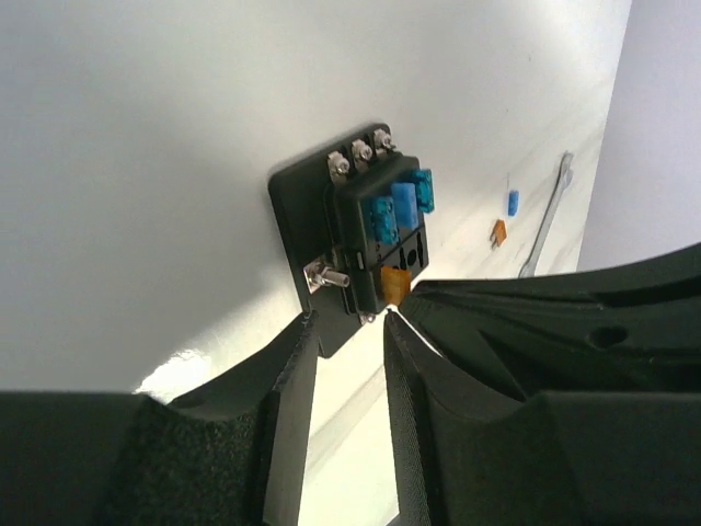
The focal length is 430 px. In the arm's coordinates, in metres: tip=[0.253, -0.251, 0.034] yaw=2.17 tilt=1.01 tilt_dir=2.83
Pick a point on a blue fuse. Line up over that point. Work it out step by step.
Blue fuse: pixel (402, 191)
Where the gripper would land: (285, 300)
Gap right in the image ~ 0.041 m
Gap up in the image ~ 0.039 m
Image right, in the arm's axes = (cos(yaw), sin(yaw)) = (cos(2.17), sin(2.17)) = (-0.564, 0.826)
Image up, in the arm's axes = (-sin(yaw), cos(yaw)) = (-0.826, -0.564)
Move = gap right * image right + gap up * image up = 0.041 * (-0.564, 0.826) + 0.039 * (-0.826, -0.564) = (-0.055, 0.012) m
Target = tip + move = (0.253, -0.251) + (-0.055, 0.012) = (0.198, -0.239) m
Length of the move = sqrt((-0.055)**2 + 0.012**2) = 0.056 m
Lined up before the move (within 0.02 m)? 0.056 >= 0.02, so no
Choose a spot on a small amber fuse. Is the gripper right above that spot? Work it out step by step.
Small amber fuse: pixel (395, 279)
Where the gripper would land: (285, 300)
Gap right in the image ~ 0.039 m
Gap up in the image ~ 0.002 m
Image right, in the arm's axes = (cos(yaw), sin(yaw)) = (cos(2.17), sin(2.17)) = (-0.564, 0.826)
Image up, in the arm's axes = (-sin(yaw), cos(yaw)) = (-0.826, -0.564)
Move = gap right * image right + gap up * image up = 0.039 * (-0.564, 0.826) + 0.002 * (-0.826, -0.564) = (-0.024, 0.031) m
Target = tip + move = (0.253, -0.251) + (-0.024, 0.031) = (0.229, -0.220) m
Length of the move = sqrt((-0.024)**2 + 0.031**2) = 0.039 m
Lined up (within 0.02 m)? 0.039 >= 0.02, so no
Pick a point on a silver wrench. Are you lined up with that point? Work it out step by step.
Silver wrench: pixel (565, 174)
Where the gripper would land: (285, 300)
Gap right in the image ~ 0.424 m
Gap up in the image ~ 0.004 m
Image right, in the arm's axes = (cos(yaw), sin(yaw)) = (cos(2.17), sin(2.17)) = (-0.564, 0.826)
Image up, in the arm's axes = (-sin(yaw), cos(yaw)) = (-0.826, -0.564)
Move = gap right * image right + gap up * image up = 0.424 * (-0.564, 0.826) + 0.004 * (-0.826, -0.564) = (-0.242, 0.348) m
Target = tip + move = (0.253, -0.251) + (-0.242, 0.348) = (0.011, 0.097) m
Length of the move = sqrt((-0.242)**2 + 0.348**2) = 0.424 m
Lined up (within 0.02 m)? 0.424 >= 0.02, so no
